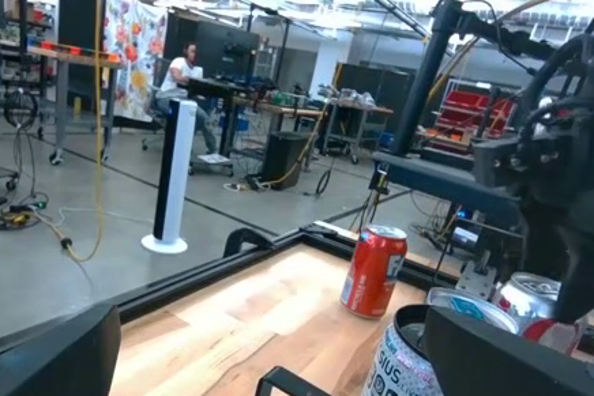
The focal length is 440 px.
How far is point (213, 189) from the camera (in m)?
3.856
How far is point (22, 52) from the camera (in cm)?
306.7
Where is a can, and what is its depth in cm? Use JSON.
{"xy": [380, 249], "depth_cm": 58.4}
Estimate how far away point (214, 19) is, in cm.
434.4
